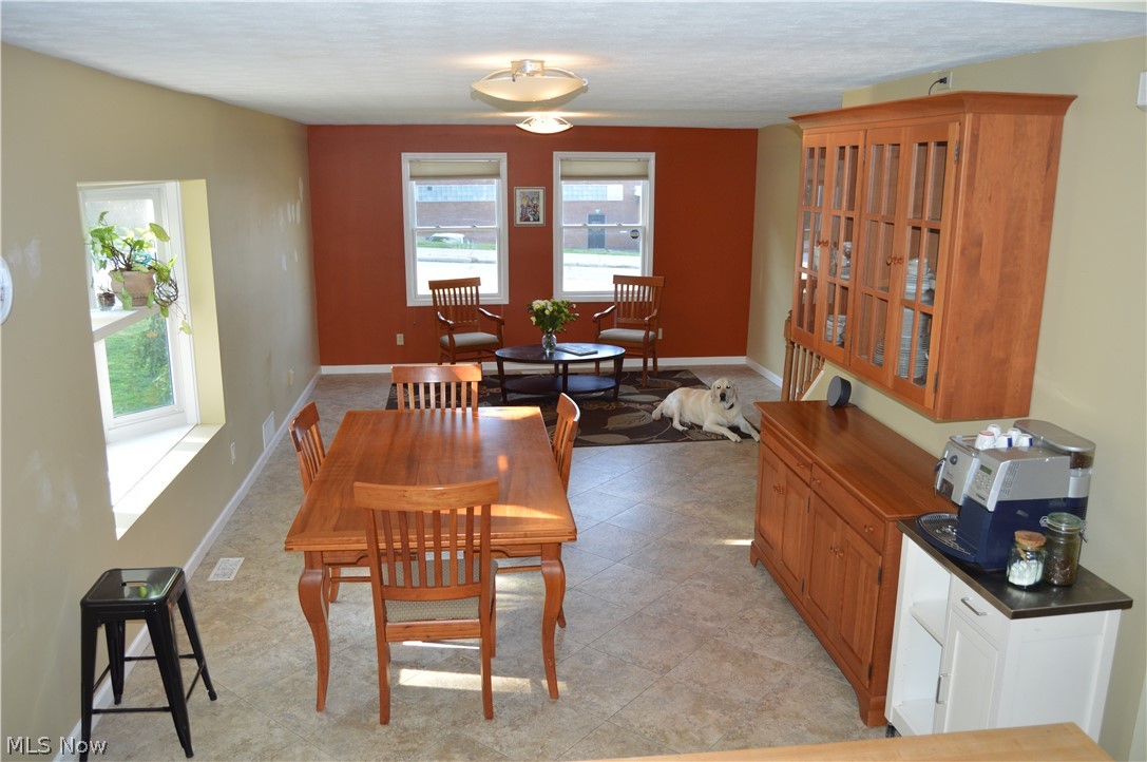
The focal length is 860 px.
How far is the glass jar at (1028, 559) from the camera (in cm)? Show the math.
Edges: (1030, 531), (1022, 589)
True size ≈ 17.8 cm
Size in the image = √((1030 − 1022)² + (589 − 531)²) = 59 px
Distance = focal length × true size / size in the image = 860 × 17.8 / 59 = 259.5 cm
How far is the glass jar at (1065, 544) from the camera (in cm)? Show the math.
Edges: (1063, 511), (1063, 587)
True size ≈ 22.9 cm
Size in the image = 587 − 511 = 76 px
Distance = focal length × true size / size in the image = 860 × 22.9 / 76 = 259.1 cm
